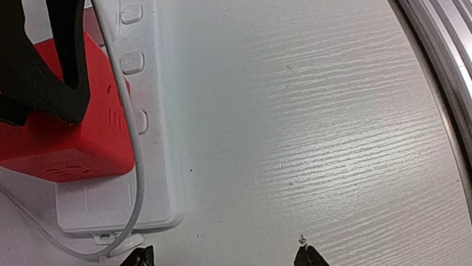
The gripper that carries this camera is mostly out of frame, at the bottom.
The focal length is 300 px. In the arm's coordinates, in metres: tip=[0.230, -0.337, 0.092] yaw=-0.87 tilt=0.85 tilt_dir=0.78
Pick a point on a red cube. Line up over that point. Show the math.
Red cube: at (55, 141)
Going straight down, the gripper lands at: (237, 250)
Error right in the image ≈ -0.070 m
Error up in the image ≈ 0.043 m
Image right, in the arm's axes = (cos(yaw), sin(yaw)) = (cos(-0.87), sin(-0.87)) = (0.645, -0.764)
Image up, in the arm's axes = (-sin(yaw), cos(yaw)) = (0.764, 0.645)
Move = error right × image right + error up × image up = -0.070 × (0.645, -0.764) + 0.043 × (0.764, 0.645) = (-0.012, 0.081) m
Target = tip + move = (0.230, -0.337) + (-0.012, 0.081) = (0.218, -0.256) m
Distance to move = √((-0.012)² + 0.081²) = 0.082 m
Lined up already (within 0.02 m)? 0.082 ≥ 0.02, so no
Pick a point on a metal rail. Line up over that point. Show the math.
Metal rail: at (446, 34)
Going straight down, the gripper lands at: (237, 250)
Error right in the image ≈ 0.183 m
Error up in the image ≈ 0.152 m
Image right, in the arm's axes = (cos(yaw), sin(yaw)) = (cos(-0.87), sin(-0.87)) = (0.645, -0.764)
Image up, in the arm's axes = (-sin(yaw), cos(yaw)) = (0.764, 0.645)
Move = error right × image right + error up × image up = 0.183 × (0.645, -0.764) + 0.152 × (0.764, 0.645) = (0.234, -0.042) m
Target = tip + move = (0.230, -0.337) + (0.234, -0.042) = (0.464, -0.379) m
Distance to move = √(0.234² + (-0.042)²) = 0.238 m
Lined up already (within 0.02 m)? 0.238 ≥ 0.02, so no
